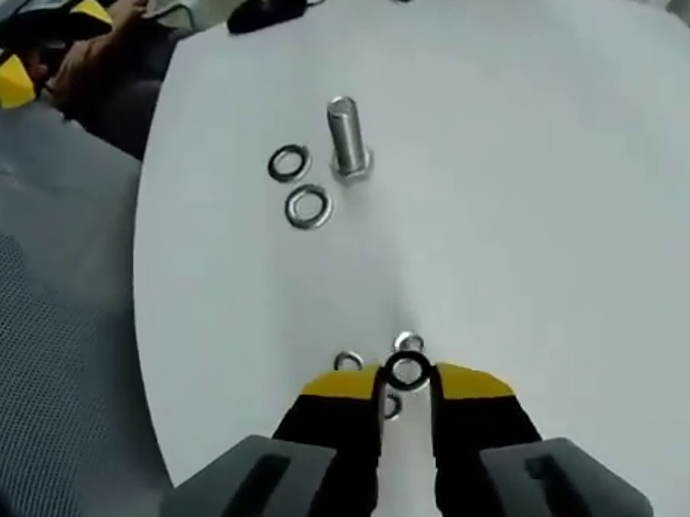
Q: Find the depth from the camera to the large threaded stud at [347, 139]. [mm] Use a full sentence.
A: The camera sees the large threaded stud at [347, 139] at a depth of 196 mm.
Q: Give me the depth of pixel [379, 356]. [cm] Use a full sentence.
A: In this image, the depth of pixel [379, 356] is roughly 19.5 cm.
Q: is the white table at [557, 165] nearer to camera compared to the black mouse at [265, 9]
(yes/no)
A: Yes.
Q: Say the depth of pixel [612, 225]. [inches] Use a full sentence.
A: From where the picture was taken, pixel [612, 225] is about 7.6 in away.
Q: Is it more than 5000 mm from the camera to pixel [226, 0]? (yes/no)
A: No.
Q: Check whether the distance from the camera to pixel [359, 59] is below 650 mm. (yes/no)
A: Yes.
